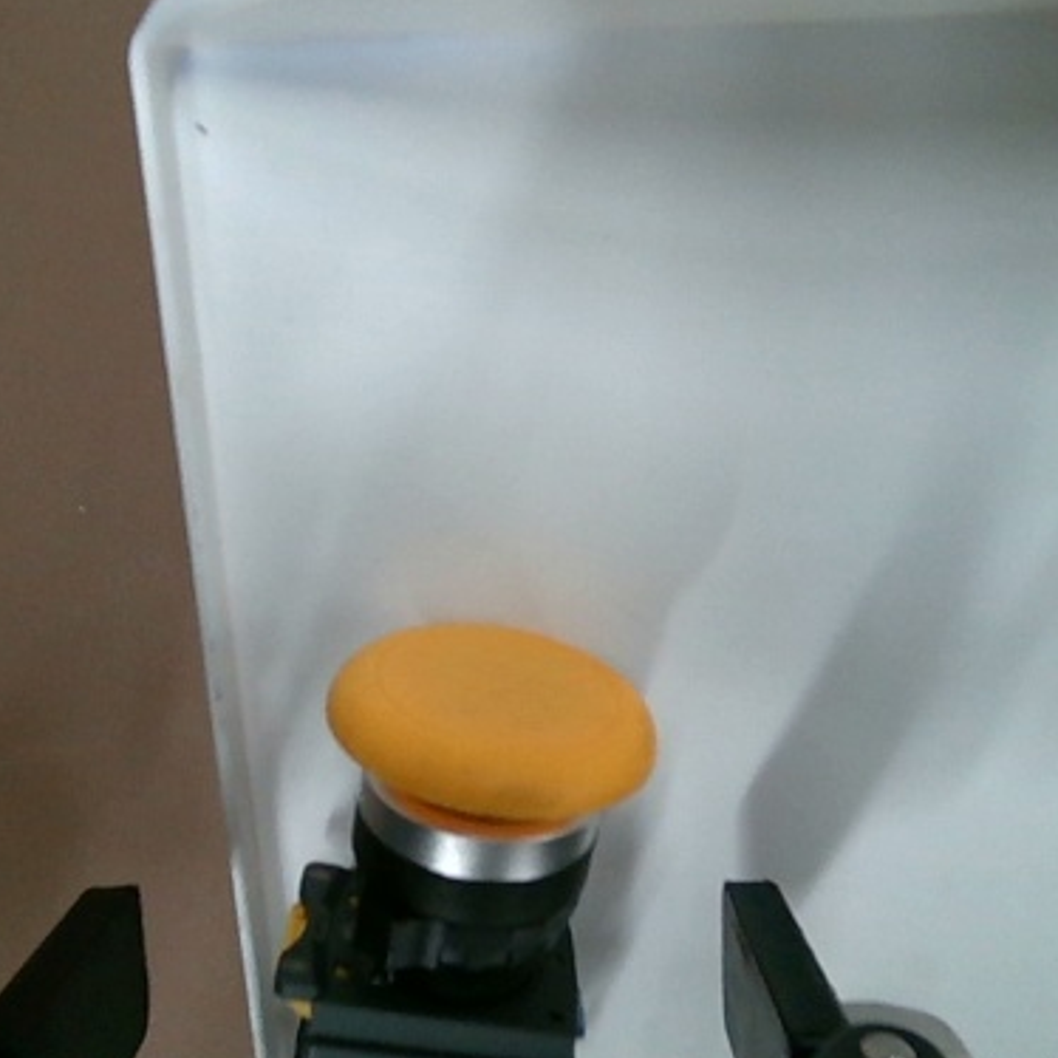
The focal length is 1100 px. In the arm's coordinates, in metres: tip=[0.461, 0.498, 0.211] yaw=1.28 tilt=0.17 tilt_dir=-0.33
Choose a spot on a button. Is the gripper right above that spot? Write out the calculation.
Button: pixel (490, 734)
Where the gripper would land: (432, 912)
Offset right in the picture ≈ 0.010 m
Offset up in the picture ≈ 0.046 m
Picture right, in the arm's axes = (cos(yaw), sin(yaw)) = (cos(1.28), sin(1.28)) = (0.287, 0.958)
Picture up, in the arm's axes = (-sin(yaw), cos(yaw)) = (-0.958, 0.287)
Move = offset right · picture right + offset up · picture up = 0.010 · (0.287, 0.958) + 0.046 · (-0.958, 0.287) = (-0.041, 0.023) m
Goal = tip + move = (0.461, 0.498) + (-0.041, 0.023) = (0.420, 0.521) m
Distance to move = √((-0.041)² + 0.023²) = 0.047 m
Lined up (within 0.02 m)? 0.047 ≥ 0.02, so no
